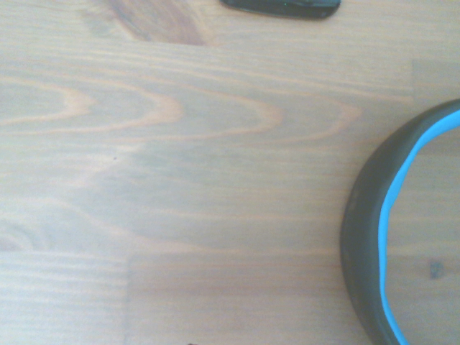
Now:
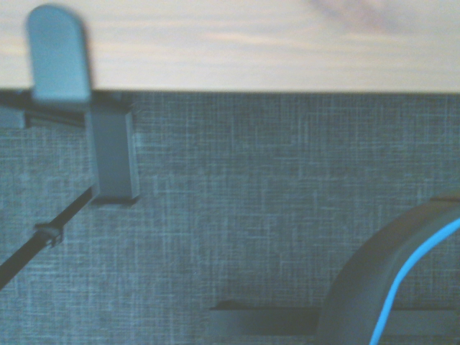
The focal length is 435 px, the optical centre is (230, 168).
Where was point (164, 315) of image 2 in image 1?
out of view
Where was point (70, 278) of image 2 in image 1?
out of view
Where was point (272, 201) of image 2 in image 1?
out of view
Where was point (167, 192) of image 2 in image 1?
out of view
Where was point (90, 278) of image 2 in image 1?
out of view
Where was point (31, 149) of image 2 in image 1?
out of view
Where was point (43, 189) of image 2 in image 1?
out of view
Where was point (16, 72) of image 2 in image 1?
out of view
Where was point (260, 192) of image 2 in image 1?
out of view
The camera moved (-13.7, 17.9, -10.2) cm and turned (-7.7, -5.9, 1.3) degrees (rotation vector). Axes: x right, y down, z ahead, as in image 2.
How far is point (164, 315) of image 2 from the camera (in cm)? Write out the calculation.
In image 1: out of view, so can't triangulate
Estimated depth ≈ 98.8 cm
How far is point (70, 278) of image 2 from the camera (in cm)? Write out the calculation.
In image 1: out of view, so can't triangulate
Estimated depth ≈ 100.2 cm
